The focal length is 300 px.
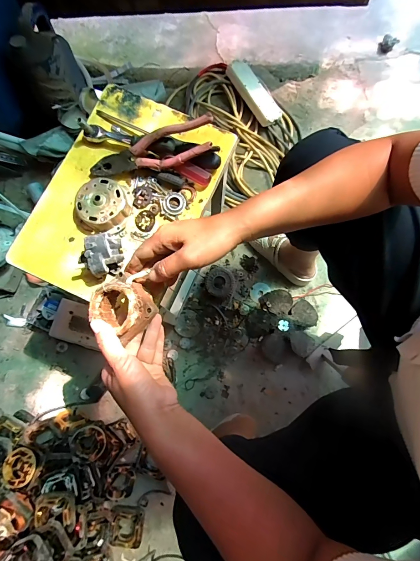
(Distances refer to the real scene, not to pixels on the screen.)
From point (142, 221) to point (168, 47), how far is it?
3.129 ft

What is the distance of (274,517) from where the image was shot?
0.292m

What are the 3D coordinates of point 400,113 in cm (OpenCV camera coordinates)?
(60.3, -52.8, 95.3)

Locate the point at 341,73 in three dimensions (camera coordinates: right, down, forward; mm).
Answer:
(434, -683, 994)

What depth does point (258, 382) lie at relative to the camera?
82.0 cm

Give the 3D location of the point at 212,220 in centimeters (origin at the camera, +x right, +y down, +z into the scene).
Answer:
(0.2, -6.6, 33.4)

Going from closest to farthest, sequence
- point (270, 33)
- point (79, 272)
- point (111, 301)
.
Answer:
point (111, 301)
point (79, 272)
point (270, 33)

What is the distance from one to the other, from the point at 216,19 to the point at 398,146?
1066mm

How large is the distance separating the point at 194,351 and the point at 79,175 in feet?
1.781

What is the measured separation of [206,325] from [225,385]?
171 millimetres

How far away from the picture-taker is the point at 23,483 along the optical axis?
68.3cm

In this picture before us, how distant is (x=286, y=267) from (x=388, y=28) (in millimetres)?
984

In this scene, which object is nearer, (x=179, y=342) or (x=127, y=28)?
(x=179, y=342)

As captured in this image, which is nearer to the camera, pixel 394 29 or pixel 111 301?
pixel 111 301

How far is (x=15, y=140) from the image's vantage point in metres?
0.850

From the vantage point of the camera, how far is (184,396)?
32.52 inches

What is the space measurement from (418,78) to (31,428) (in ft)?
5.064

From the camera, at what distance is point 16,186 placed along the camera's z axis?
923 millimetres

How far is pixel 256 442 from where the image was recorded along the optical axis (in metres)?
0.432

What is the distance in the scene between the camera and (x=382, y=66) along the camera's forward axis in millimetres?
1002

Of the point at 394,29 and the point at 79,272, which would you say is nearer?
the point at 79,272

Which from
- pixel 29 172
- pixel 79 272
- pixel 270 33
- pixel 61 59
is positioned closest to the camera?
pixel 79 272

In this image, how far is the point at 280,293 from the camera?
82.9 centimetres
